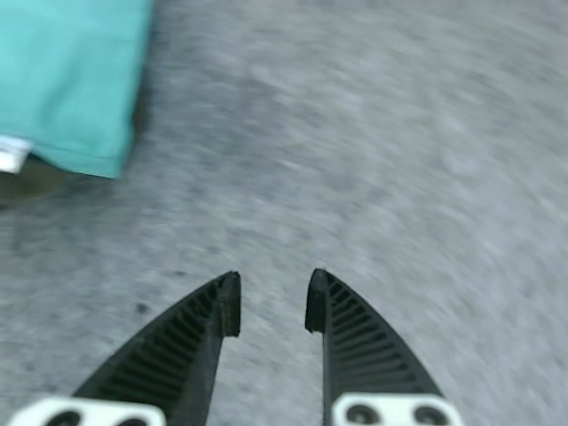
The distance between the camera and the teal shirt seen at (72, 80) comes out to 16.5 centimeters.
From the look of it, point (511, 196) is 19.8 centimeters from the camera.
The segment joining the teal shirt seen at (72, 80) and point (461, 407) has a length of 23.0 centimeters.
The actual distance between point (542, 240) and point (158, 20) is close to 21.9 centimeters.
The distance between the camera and point (405, 28) comes out to 20.2 centimeters.
Comparing point (461, 407) with point (329, 327), the nearer to the camera is point (329, 327).
From the viewpoint of this photo, point (430, 133) is 20.0 centimeters away.
The scene depth at point (158, 20) is 20.3 centimeters.
